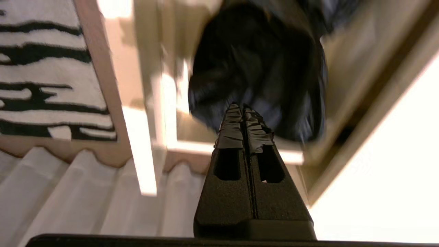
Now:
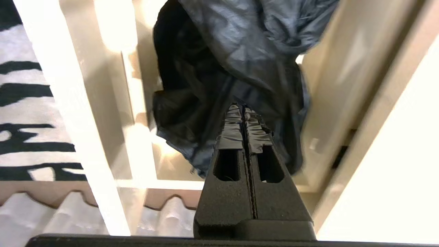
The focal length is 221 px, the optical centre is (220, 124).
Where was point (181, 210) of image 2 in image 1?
[188, 177]
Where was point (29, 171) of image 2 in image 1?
[49, 129]
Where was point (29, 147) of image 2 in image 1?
[49, 106]
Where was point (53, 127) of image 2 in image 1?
[72, 88]
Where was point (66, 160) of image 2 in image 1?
[83, 120]
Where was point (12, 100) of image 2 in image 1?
[34, 59]
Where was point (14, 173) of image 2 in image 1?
[35, 129]
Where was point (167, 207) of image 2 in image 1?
[175, 171]
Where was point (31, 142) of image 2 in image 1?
[51, 101]
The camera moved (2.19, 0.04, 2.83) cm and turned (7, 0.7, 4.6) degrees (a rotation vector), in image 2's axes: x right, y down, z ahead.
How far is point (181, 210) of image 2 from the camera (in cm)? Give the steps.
Match in image 1: (188, 177)
Lens distortion: small
With the camera's turn undone = (188, 177) rotated by (-7, -0.7, -4.6) degrees = (190, 209)
Parallax in x = 190 − 181 = 9 px, too small to triangulate
Estimated depth ≈ 69.8 cm
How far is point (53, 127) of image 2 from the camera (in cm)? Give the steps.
Match in image 1: (72, 88)
Lens distortion: small
With the camera's turn undone = (72, 88) rotated by (-7, -0.7, -4.6) degrees = (68, 127)
Parallax in x = 68 − 53 = 15 px
Pixels from centre = 68 − 220 = -152 px
Depth = (focal length × move right − pixels from centre × move ahead) / parallax = (221 × 2.19 − (-152) × 2.83) / 15 = (483.99 − (-430.16)) / 15 = 914.15 / 15 = 60.9 cm
